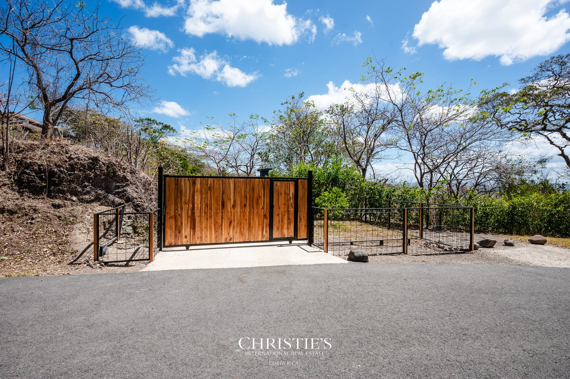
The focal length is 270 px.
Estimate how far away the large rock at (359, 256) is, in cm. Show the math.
Endpoints: (348, 254), (368, 256)
Real span ~ 39.1 cm
Span in pixels = sqrt((368 - 348)**2 + (256 - 254)**2) = 20 px
Depth = focal length * real span / span in pixels = 270 * 39.1 / 20 = 527.9 cm
